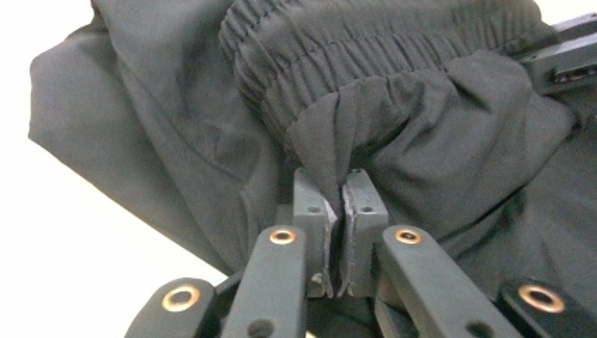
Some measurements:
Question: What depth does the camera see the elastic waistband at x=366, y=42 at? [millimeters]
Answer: 96 mm

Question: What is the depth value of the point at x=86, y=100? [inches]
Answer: 5.2 in

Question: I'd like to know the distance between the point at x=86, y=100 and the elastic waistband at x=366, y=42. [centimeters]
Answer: 12.0 cm

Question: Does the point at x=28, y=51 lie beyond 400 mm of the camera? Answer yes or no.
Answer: no

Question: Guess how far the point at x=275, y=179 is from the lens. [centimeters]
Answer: 10.9 cm

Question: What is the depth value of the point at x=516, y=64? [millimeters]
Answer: 145 mm

